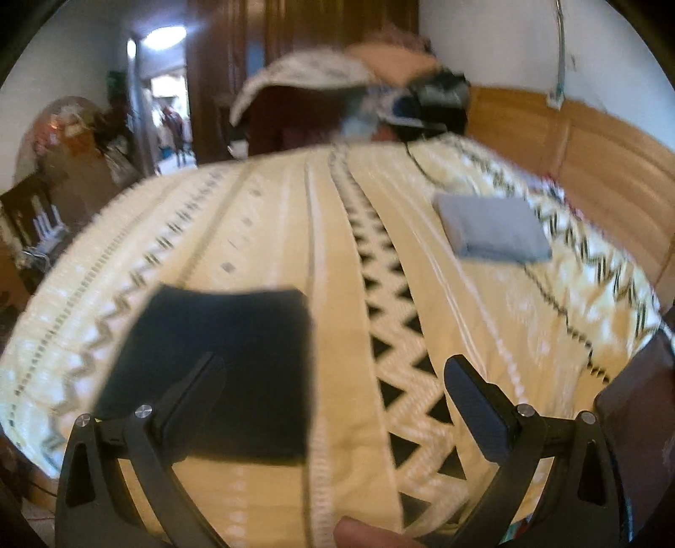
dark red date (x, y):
No dark red date visible.
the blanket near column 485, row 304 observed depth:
40.3cm.
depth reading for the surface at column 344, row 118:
139.7cm.
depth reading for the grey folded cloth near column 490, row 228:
55.3cm.
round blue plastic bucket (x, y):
Not in view.
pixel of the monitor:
Not in the image.
